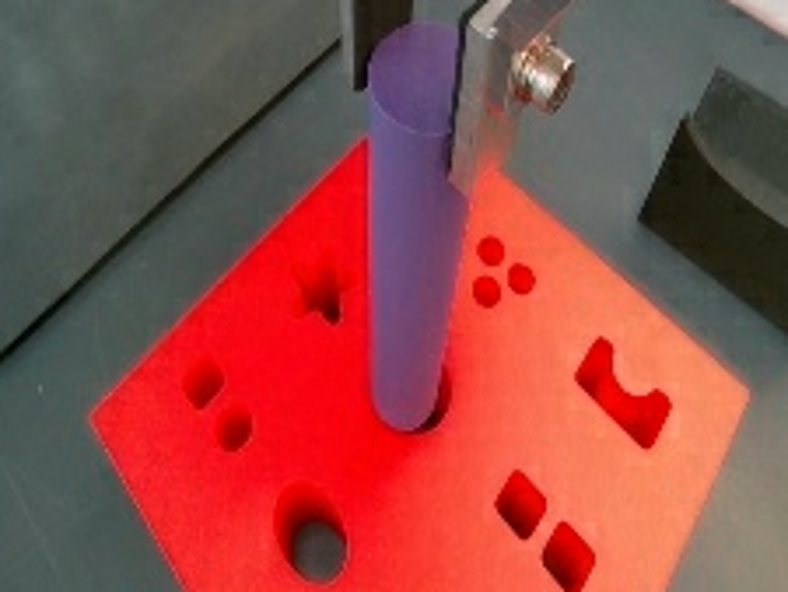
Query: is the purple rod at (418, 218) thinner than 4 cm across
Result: yes
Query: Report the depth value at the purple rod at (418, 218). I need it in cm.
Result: Maybe 16.0 cm.
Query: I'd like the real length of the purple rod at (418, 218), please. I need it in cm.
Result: Around 14.3 cm long.
